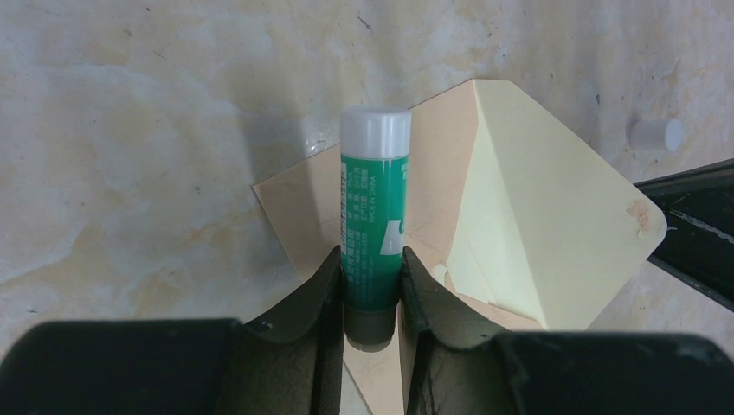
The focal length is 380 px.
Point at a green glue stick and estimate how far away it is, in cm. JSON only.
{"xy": [376, 127], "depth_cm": 9.5}
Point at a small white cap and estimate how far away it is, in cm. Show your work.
Position in the image: (656, 134)
Endpoints: (656, 120), (656, 150)
Size in the image = 150 − 120 = 30 px
True size ≈ 1.8 cm
Depth = focal length × true size / size in the image = 380 × 1.8 / 30 = 22.8 cm
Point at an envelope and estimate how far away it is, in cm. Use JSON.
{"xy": [531, 222], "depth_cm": 19.8}
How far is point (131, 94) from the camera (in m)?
0.114
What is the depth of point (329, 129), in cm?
14.5
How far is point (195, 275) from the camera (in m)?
0.129
